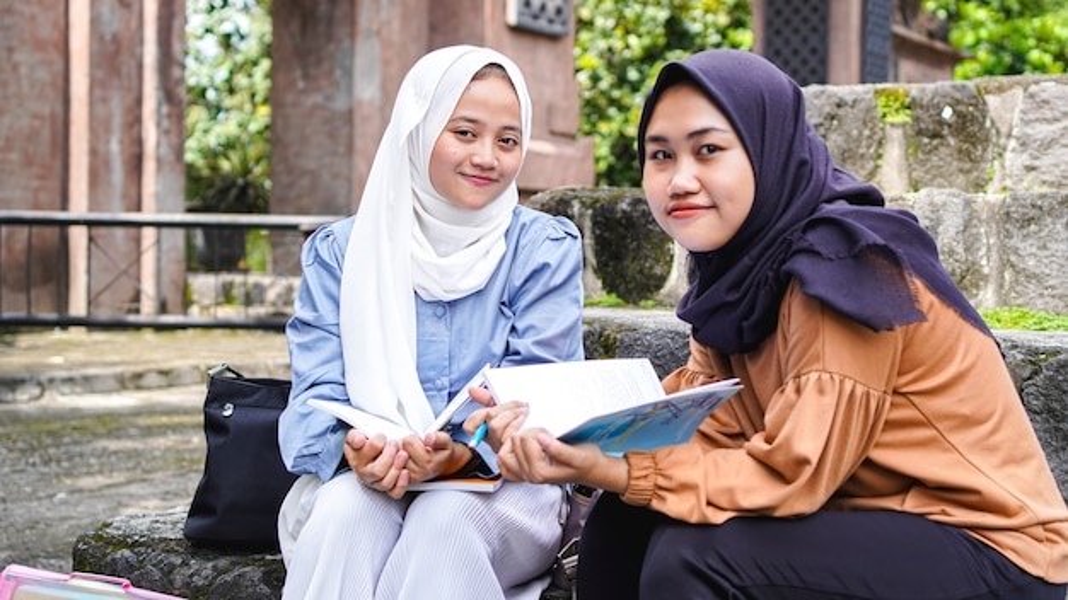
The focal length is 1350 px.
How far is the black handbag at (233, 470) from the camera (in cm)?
282.0
